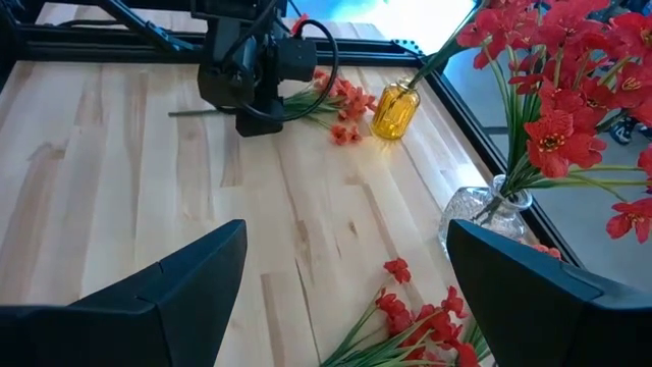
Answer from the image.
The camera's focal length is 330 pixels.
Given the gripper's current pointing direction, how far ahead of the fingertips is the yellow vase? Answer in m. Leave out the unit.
0.429
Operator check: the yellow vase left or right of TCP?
right
